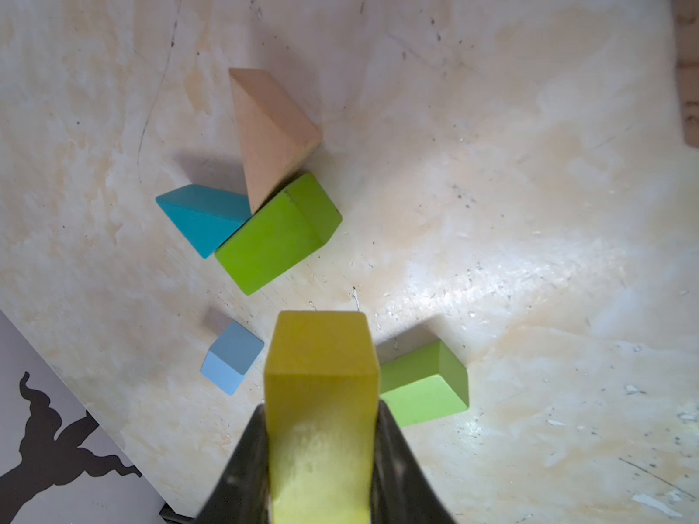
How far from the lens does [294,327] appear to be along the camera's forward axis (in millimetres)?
88

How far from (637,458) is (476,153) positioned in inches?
6.72

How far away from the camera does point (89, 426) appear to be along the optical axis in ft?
1.50

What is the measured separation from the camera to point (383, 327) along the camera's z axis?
0.589 ft

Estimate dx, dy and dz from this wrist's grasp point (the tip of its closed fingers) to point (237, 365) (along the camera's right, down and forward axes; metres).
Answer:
(-0.067, 0.018, 0.099)

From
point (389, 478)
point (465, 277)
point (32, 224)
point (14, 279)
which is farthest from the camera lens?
point (14, 279)

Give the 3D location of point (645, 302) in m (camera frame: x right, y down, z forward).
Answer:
(0.120, 0.016, 0.137)

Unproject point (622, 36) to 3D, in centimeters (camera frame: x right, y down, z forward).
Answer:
(8.6, -6.7, 10.2)

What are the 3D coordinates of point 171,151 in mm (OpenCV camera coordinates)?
(-109, -63, 167)

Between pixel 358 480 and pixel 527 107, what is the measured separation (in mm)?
130

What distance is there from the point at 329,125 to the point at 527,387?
0.16 metres

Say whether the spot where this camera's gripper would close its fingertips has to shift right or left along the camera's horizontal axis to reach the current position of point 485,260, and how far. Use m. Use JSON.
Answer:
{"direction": "right", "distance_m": 0.073}

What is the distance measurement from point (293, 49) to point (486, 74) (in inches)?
3.14

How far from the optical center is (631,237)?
0.13m

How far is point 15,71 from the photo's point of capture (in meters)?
0.17

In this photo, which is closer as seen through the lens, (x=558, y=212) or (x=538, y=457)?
(x=558, y=212)

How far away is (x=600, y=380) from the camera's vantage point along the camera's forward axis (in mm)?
157

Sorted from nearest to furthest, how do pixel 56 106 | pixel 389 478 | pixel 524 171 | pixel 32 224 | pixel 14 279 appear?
pixel 389 478
pixel 524 171
pixel 56 106
pixel 32 224
pixel 14 279

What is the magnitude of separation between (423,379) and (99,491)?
2.050ft

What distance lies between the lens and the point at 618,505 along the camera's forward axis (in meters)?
0.19

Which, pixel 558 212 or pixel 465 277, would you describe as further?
pixel 465 277

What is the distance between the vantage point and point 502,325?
0.16 meters

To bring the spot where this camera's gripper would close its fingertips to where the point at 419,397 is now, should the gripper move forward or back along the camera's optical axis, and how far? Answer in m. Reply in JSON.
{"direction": "forward", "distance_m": 0.066}

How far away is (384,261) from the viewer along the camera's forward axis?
160mm

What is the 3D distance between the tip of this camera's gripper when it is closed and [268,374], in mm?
33

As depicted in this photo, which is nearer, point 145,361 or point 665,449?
point 665,449

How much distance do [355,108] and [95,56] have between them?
0.520 ft
